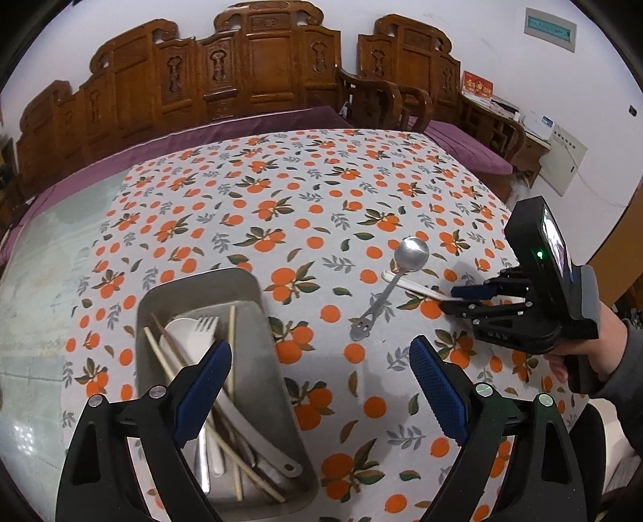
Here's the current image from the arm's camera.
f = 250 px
the spot at (126, 340) or the spot at (378, 119) nearer to camera
Tell me briefly. Going with the spot at (126, 340).
How far into the scene is the spot at (431, 324), counting from the camera (centimeters)? A rough figure will do. Tell me briefly. 25 centimeters, roughly.
What is the distance between the camera and the spot at (301, 235) (centimeters)? A rough figure will do. Tell me briefly. The depth is 32 centimeters.
